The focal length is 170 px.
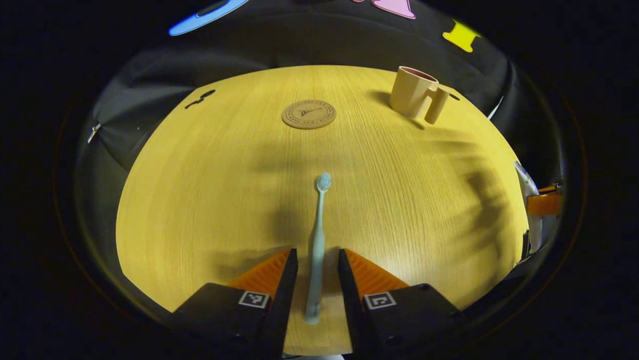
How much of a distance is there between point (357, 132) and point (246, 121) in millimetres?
184

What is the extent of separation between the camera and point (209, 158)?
0.659ft

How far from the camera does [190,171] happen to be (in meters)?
0.188

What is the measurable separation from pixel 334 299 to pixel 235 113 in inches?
13.87

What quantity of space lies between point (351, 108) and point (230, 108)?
9.55 inches

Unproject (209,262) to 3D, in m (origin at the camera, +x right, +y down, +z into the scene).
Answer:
(-0.119, 0.100, 0.124)

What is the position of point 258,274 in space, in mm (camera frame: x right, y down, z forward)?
(-43, 75, 91)

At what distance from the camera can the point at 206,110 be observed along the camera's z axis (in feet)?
0.926

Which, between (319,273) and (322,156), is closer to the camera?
(319,273)

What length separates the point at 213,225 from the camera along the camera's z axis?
14.8 centimetres

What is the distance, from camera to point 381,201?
0.165 meters

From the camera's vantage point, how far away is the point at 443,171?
18.6 centimetres

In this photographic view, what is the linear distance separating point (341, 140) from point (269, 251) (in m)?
0.176

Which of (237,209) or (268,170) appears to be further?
(268,170)

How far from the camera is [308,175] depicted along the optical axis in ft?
0.606

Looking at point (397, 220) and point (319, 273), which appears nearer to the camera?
point (319, 273)

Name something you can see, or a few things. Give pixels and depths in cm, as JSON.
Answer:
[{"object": "toothbrush", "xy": [317, 236], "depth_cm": 14.3}]

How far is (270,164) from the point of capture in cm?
19.2
